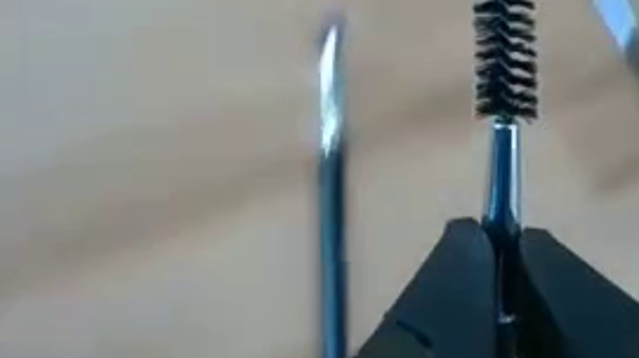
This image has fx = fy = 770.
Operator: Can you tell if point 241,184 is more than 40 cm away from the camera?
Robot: No.
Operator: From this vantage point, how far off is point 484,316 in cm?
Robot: 7.6
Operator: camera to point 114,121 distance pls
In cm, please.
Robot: 25.4
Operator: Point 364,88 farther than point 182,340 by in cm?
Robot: 5.0
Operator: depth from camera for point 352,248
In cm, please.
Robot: 26.4
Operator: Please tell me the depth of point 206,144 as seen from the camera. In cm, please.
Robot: 26.0
